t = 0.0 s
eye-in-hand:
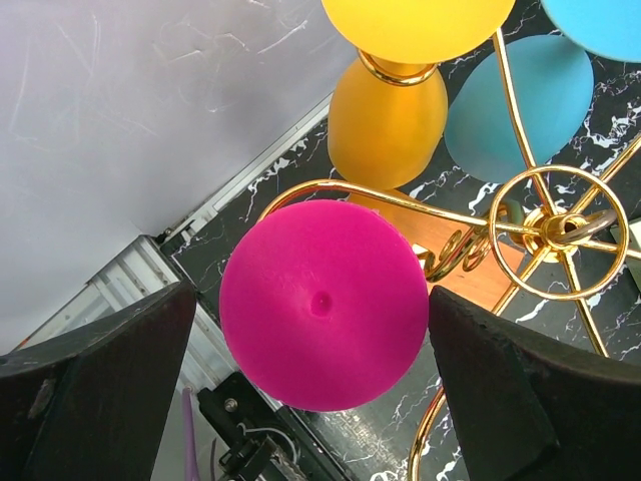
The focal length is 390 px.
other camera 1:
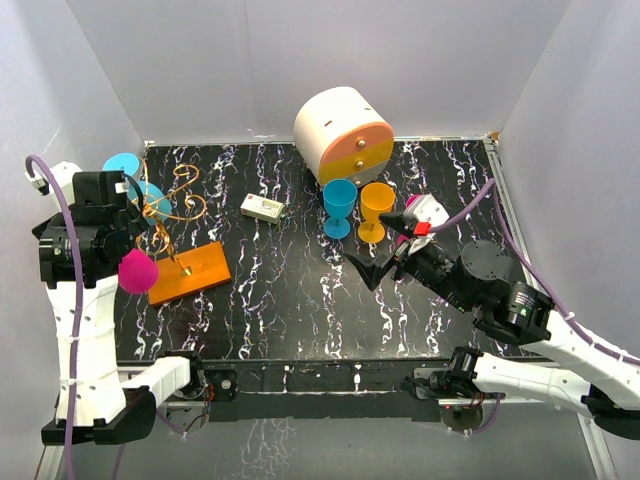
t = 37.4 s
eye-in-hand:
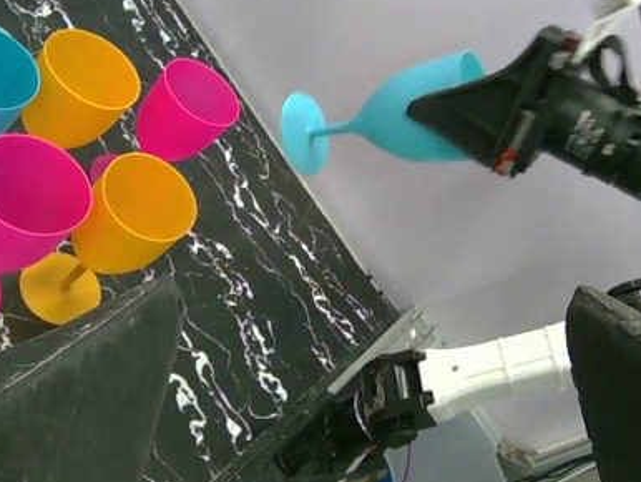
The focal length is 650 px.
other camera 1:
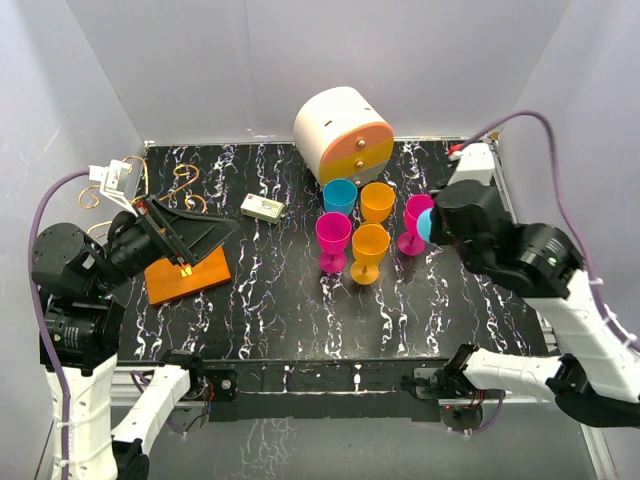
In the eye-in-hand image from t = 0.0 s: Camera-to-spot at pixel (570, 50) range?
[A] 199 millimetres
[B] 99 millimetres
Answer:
A
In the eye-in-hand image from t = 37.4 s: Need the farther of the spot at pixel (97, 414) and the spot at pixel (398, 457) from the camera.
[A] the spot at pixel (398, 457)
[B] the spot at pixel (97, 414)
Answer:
A
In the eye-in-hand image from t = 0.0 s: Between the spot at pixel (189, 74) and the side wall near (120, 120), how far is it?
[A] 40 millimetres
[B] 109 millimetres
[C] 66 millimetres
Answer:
C
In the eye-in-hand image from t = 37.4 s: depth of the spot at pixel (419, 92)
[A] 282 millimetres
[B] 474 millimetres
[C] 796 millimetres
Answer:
B
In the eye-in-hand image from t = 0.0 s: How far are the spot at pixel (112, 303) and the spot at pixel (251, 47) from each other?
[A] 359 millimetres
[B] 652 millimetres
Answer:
A
